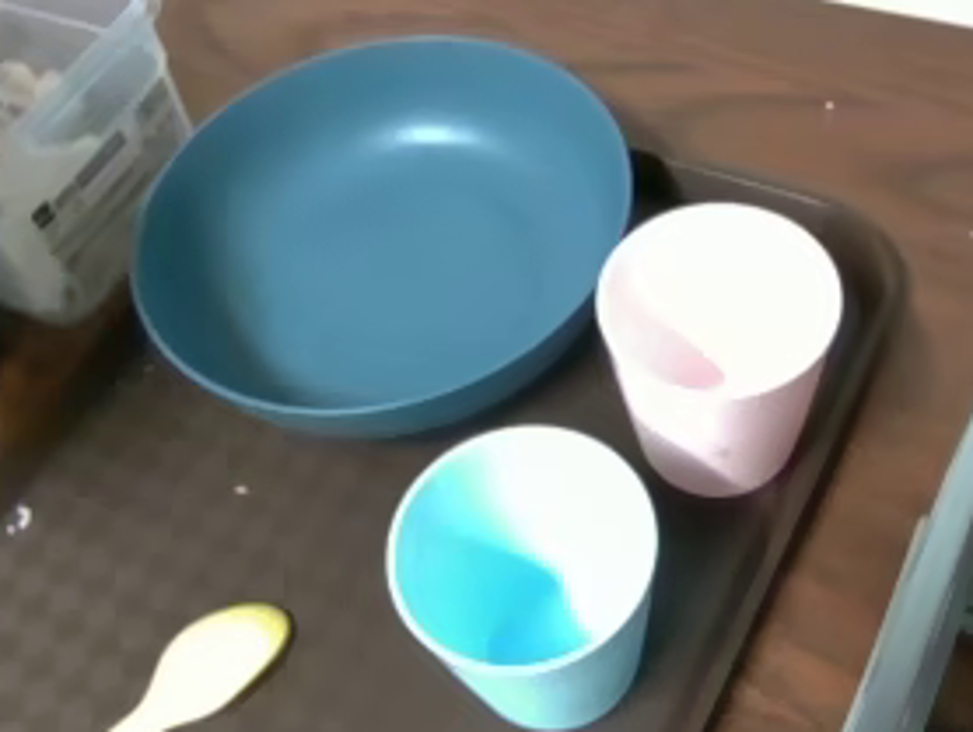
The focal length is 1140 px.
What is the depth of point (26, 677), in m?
0.41
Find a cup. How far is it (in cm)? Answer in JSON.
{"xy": [722, 285], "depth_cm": 38.3}
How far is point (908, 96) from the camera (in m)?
0.51
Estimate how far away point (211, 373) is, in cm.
44.1
